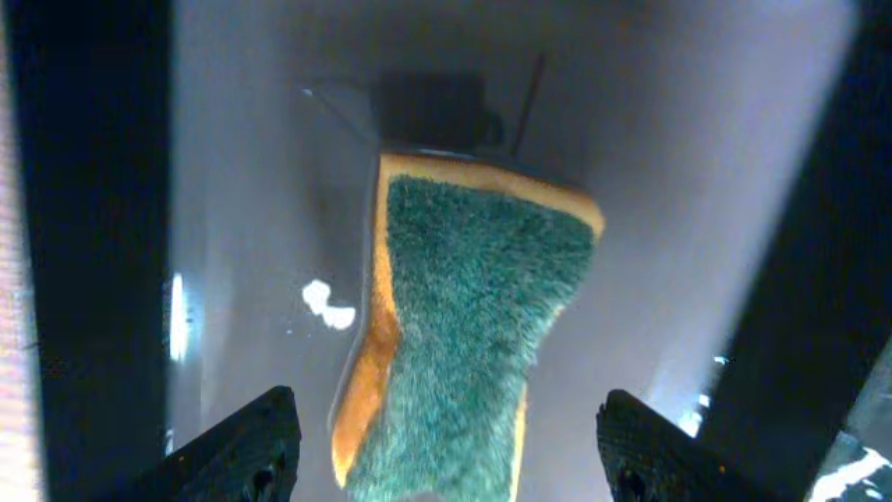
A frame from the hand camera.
Prompt: Which way is the sponge at (484, 234) from the fingertips, left or right, and how far?
Response: Right 0.9 centimeters.

Prompt: Tell me the up/down offset of the sponge at (484, 234) relative to the end effector's line of sight in the wrist image.
[A] up 3.1 centimeters
[B] down 3.1 centimeters
Response: [A]

Prompt: If the end effector travels 4 centimeters straight along where it's pointed, does it stop short of the sponge at (484, 234)?
[A] No
[B] Yes
Response: [A]

